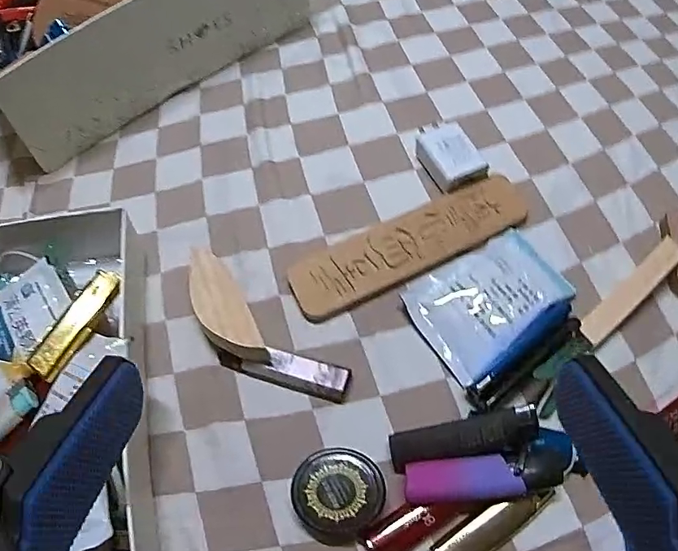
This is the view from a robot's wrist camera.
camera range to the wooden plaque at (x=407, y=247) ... 31.9 cm
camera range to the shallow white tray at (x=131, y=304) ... 28.2 cm
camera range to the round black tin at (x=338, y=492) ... 24.0 cm
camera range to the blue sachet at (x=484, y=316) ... 28.9 cm
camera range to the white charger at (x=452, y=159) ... 33.2 cm
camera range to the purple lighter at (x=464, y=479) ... 23.5 cm
